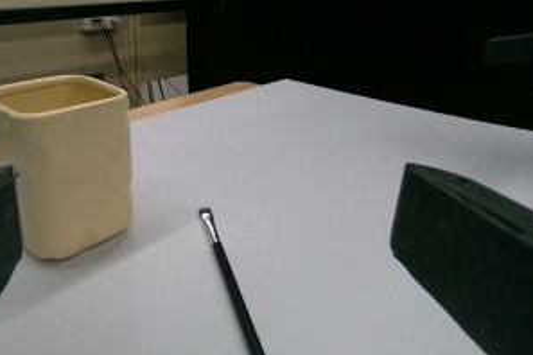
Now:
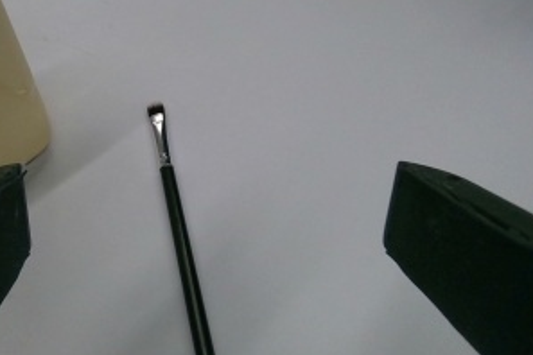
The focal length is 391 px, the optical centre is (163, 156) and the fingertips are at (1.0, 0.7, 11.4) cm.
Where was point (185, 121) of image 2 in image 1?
[225, 218]
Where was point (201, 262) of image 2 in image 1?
[248, 302]
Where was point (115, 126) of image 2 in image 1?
[174, 220]
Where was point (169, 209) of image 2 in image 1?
[221, 269]
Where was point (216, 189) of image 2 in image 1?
[254, 258]
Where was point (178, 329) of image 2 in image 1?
[235, 339]
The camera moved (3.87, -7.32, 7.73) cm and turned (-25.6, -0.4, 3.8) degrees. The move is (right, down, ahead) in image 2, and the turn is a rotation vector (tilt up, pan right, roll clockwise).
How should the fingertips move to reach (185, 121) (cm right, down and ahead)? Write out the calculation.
In image 1: (225, 218)
Lens distortion: small
With the camera's turn undone = (225, 218) rotated by (25.6, 0.4, -3.8) degrees = (228, 35)
Shift in y = 35 − 121 = -86 px
Pixels from centre = 35 − 156 = -121 px
Depth = (focal length × move down − pixels from centre × move ahead) / shift = (391 × (-7.32) − (-121) × 7.73) / (-86) = (-2862.12 − (-935.33)) / (-86) = -1926.79 / (-86) = 22.4 cm
Right of the camera = (x − centre x) × depth / focal length = (185 − 163) × 22.4 / 391 = 1.3 cm
Down from the camera = (y − centre y) × depth / focal length = (121 − 156) × 22.4 / 391 = -2.0 cm
Offset = (right, down, depth) − fingertips = (1.3, -2.0, 22.4) − (1.0, 0.7, 11.4) = (0.3, -2.7, 11.0) cm
Between the fingers? no
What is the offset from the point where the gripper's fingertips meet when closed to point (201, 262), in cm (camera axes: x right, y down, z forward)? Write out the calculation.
In image 1: (248, 302)
Lens distortion: small
With the camera's turn undone = (248, 302) rotated by (25.6, 0.4, -3.8) degrees = (249, 115)
Shift in y = 115 − 262 = -147 px
Pixels from centre = 115 − 156 = -41 px
Depth = (focal length × move down − pixels from centre × move ahead) / shift = (391 × (-7.32) − (-41) × 7.73) / (-147) = (-2862.12 − (-316.93)) / (-147) = -2545.19 / (-147) = 17.3 cm
Right of the camera = (x − centre x) × depth / focal length = (201 − 163) × 17.3 / 391 = 1.7 cm
Down from the camera = (y − centre y) × depth / focal length = (262 − 156) × 17.3 / 391 = 4.7 cm
Offset = (right, down, depth) − fingertips = (1.7, 4.7, 17.3) − (1.0, 0.7, 11.4) = (0.7, 4.0, 5.9) cm
Between the fingers? no
